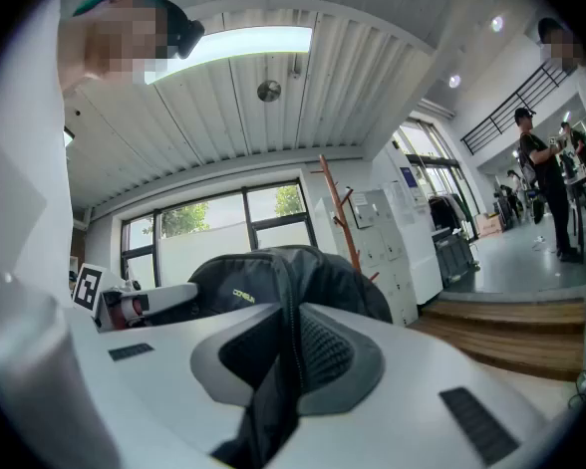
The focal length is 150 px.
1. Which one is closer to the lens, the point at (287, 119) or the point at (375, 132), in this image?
The point at (287, 119).
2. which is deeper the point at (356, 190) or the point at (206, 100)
The point at (356, 190).
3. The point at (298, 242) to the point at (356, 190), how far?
1.22 m.
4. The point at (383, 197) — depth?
1.72 m.
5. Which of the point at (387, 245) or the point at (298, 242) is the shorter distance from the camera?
The point at (387, 245).
